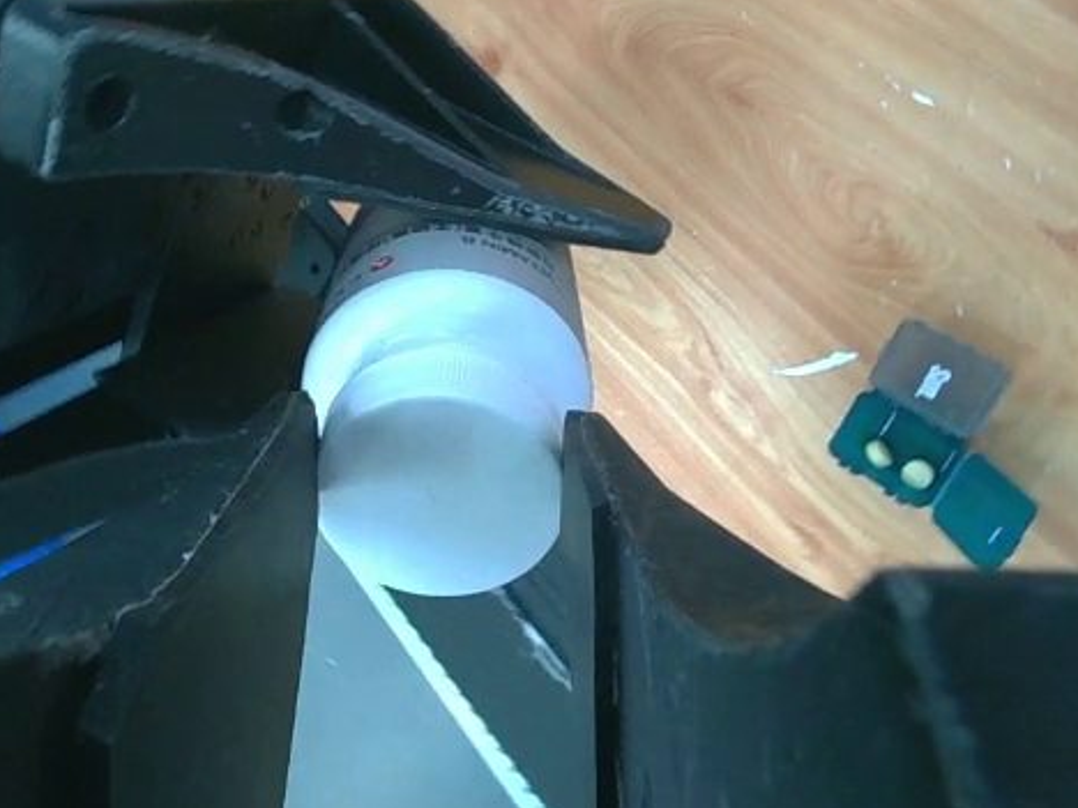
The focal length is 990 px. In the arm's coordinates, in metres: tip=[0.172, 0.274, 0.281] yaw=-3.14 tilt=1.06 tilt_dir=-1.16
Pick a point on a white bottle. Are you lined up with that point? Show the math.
White bottle: at (445, 380)
Where the gripper would land if it went straight down: (441, 420)
Gap right in the picture ≈ 0.005 m
Gap up in the picture ≈ 0.006 m
Picture right, in the arm's axes = (cos(yaw), sin(yaw)) = (cos(-3.14), sin(-3.14)) = (-1.000, -0.002)
Picture up, in the arm's axes = (-sin(yaw), cos(yaw)) = (0.002, -1.000)
Move = gap right · picture right + gap up · picture up = 0.005 · (-1.000, -0.002) + 0.006 · (0.002, -1.000) = (-0.005, -0.006) m
Goal = tip + move = (0.172, 0.274) + (-0.005, -0.006) = (0.167, 0.268) m
Distance to move = √((-0.005)² + (-0.006)²) = 0.008 m
Lined up (within 0.02 m)? 0.008 < 0.02, so yes
